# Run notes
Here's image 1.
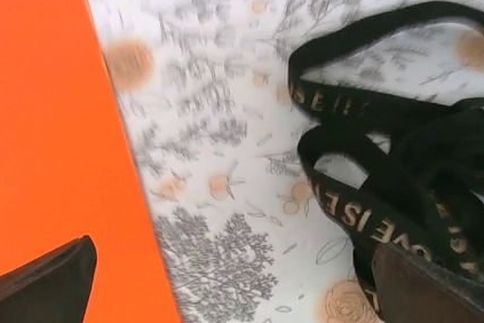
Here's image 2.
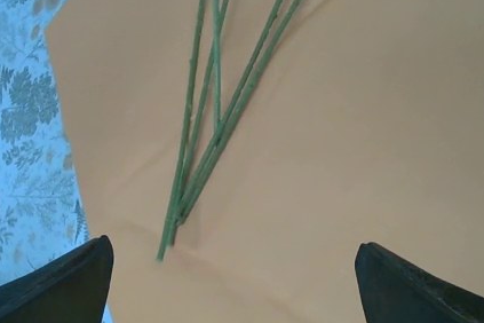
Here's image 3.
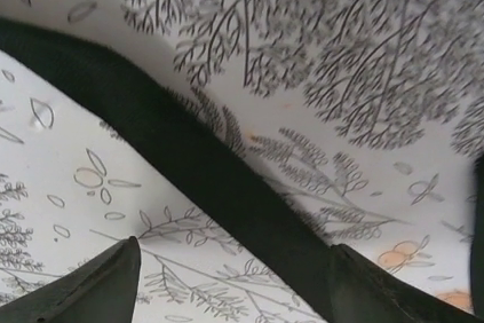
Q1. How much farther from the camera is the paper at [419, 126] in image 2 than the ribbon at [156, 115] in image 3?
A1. 6.5in.

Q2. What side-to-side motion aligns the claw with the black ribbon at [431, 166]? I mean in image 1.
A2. Right 4.1in.

